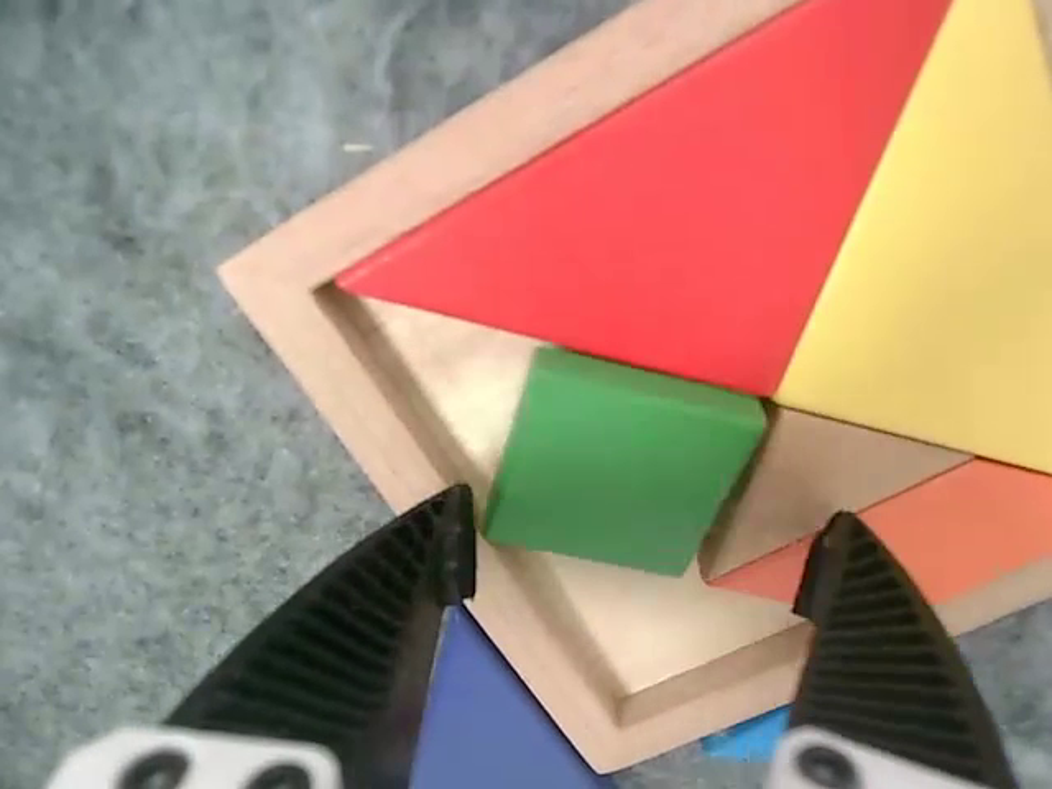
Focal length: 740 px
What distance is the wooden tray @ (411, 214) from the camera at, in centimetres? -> 11.0 centimetres
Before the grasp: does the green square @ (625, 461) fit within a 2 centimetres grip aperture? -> no
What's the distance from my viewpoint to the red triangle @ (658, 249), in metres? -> 0.111 metres
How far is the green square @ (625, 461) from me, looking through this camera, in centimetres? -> 12.2 centimetres
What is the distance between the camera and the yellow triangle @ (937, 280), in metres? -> 0.113 metres
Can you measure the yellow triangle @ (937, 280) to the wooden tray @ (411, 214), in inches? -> 3.1 inches
